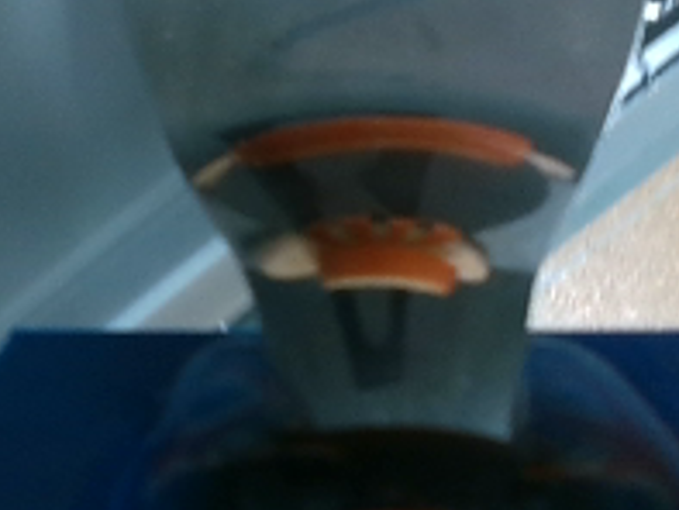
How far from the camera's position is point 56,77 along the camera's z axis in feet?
0.39

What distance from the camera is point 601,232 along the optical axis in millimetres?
371

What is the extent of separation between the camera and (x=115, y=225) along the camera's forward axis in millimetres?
121

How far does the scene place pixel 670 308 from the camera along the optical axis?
0.37 metres

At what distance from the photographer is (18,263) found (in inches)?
4.75

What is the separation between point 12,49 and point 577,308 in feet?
0.93

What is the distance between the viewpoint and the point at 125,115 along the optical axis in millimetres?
119

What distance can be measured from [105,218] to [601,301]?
279 millimetres

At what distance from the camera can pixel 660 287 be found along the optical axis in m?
0.37

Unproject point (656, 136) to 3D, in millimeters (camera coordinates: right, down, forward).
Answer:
(89, -34, 304)

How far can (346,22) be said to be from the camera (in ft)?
0.28

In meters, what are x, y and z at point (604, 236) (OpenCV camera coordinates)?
(0.092, -0.007, 0.371)

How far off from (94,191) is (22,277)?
0.52 inches

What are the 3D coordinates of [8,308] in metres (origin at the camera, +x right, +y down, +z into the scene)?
(-0.039, 0.006, 0.121)

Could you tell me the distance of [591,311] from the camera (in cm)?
37.2
